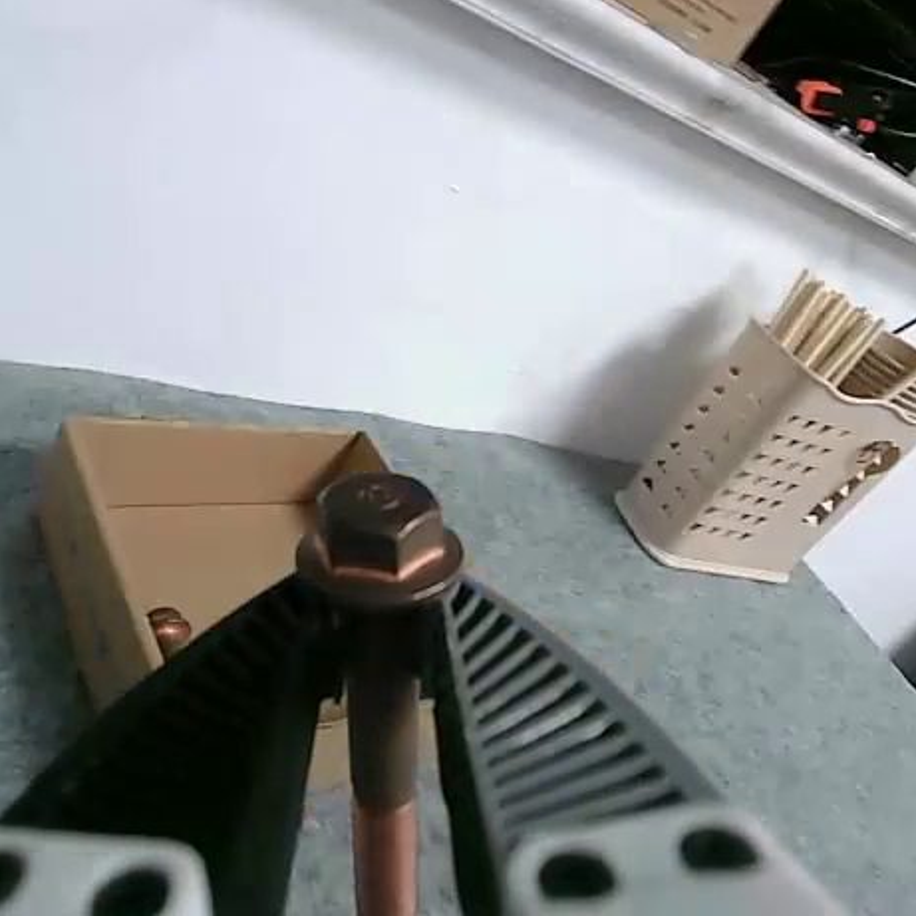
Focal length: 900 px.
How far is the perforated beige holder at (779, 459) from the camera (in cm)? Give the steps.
Actual size ≈ 20.6 cm
Edge pixels: (660, 559), (886, 330)
Apparent size = sqrt((886 - 660)^2 + (559 - 330)^2) = 322 px
Distance from the camera = focal length * actual size / apparent size = 900 * 20.6 / 322 = 57.6 cm
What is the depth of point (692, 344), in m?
0.637
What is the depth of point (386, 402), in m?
0.563
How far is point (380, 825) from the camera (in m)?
0.128
